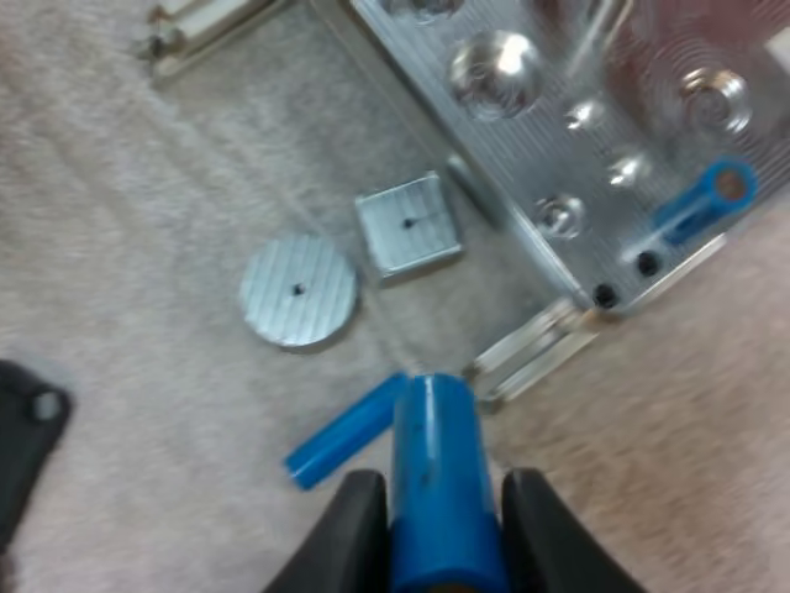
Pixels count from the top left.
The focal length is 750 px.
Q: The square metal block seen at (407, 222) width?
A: About 39 mm
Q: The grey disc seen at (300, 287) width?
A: About 50 mm
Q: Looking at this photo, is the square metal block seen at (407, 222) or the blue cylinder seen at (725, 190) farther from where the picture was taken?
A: The square metal block
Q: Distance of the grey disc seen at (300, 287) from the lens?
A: About 327 mm
